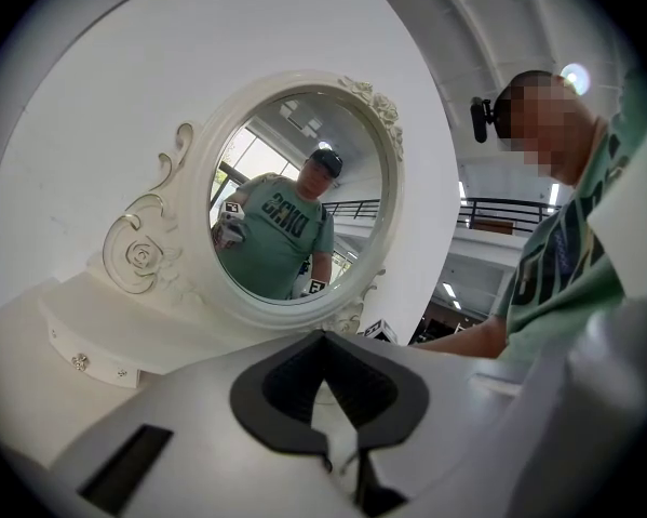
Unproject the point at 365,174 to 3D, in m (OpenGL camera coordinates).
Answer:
(0.129, 0.254, -0.450)

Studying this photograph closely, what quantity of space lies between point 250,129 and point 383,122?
0.385 metres

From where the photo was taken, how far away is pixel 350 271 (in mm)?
489

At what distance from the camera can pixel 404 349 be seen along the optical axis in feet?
0.254

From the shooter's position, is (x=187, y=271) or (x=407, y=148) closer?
(x=187, y=271)

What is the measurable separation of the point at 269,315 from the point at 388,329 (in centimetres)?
27.3

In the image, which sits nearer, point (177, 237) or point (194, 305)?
point (177, 237)

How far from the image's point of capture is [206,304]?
270mm

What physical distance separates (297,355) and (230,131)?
33.7cm

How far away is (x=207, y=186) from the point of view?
8.76 inches

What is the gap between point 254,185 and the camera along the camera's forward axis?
0.984ft

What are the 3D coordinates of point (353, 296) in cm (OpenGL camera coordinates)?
(8.9, -11.2, -47.3)

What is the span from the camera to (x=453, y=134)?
3.027 metres

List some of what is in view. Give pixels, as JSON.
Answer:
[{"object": "oval mirror", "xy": [295, 191]}]

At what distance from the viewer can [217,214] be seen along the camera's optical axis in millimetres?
263

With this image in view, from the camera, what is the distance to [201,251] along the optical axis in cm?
24.1

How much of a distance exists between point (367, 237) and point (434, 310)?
22.714ft

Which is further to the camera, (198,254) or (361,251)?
(361,251)
